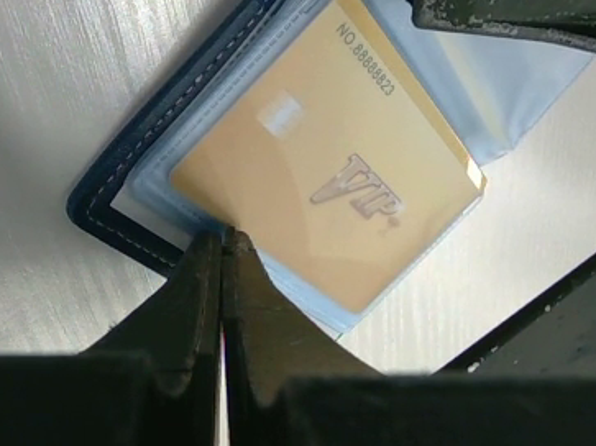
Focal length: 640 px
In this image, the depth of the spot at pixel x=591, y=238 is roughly 0.290 metres.
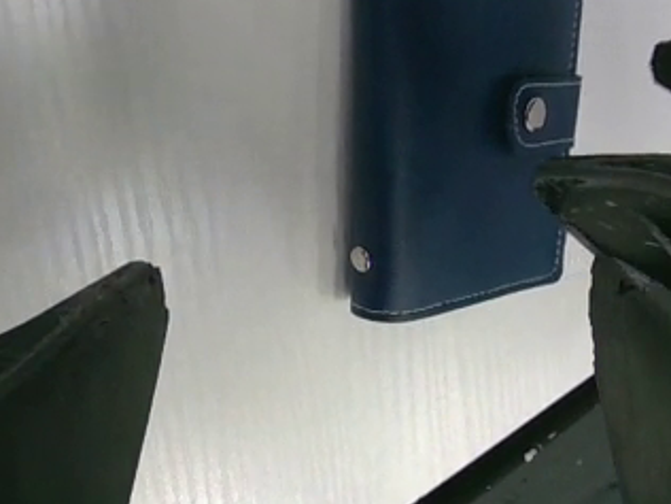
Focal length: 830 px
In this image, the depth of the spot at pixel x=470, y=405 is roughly 0.273 metres.
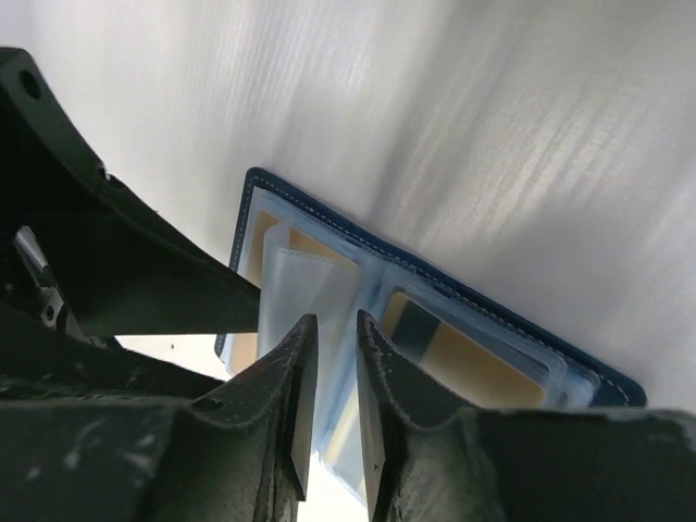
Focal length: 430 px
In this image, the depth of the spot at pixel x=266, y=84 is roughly 0.168 metres.
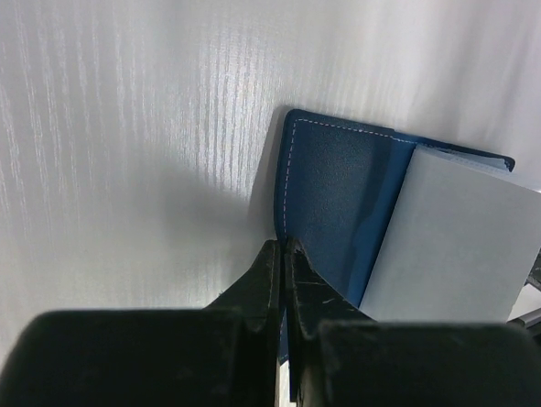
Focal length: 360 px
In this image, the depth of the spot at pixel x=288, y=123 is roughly 0.137 metres.
